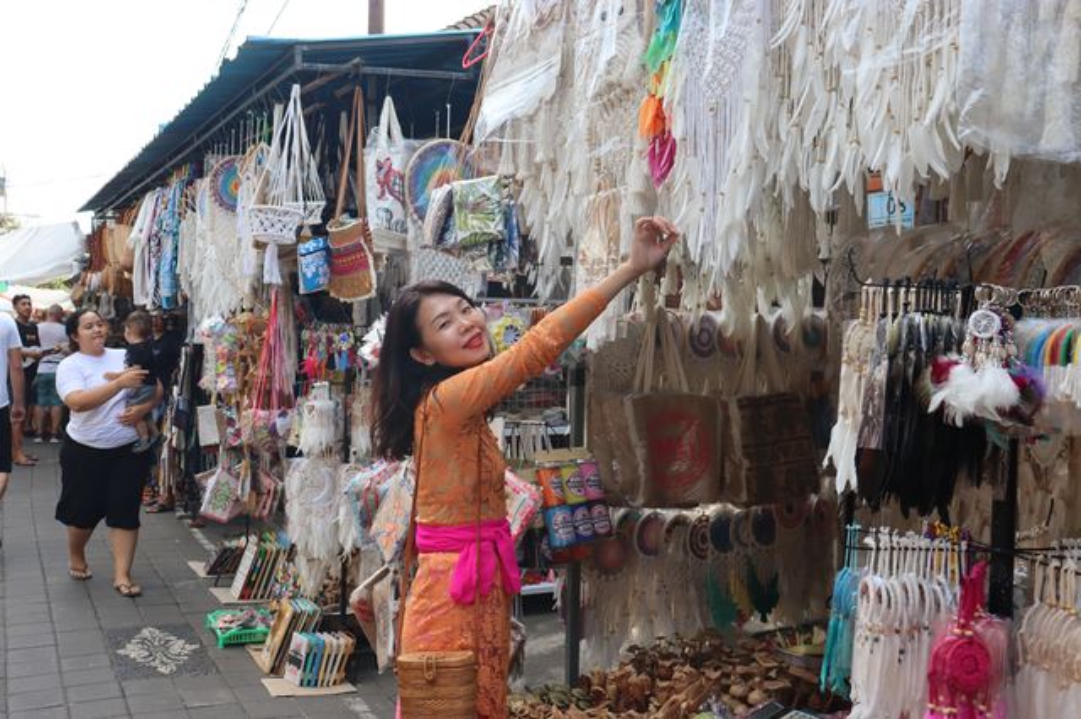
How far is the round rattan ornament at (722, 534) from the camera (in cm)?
438.3
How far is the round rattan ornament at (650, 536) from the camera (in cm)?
424.6
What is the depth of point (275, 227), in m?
5.562
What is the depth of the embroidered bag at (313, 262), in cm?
550.8
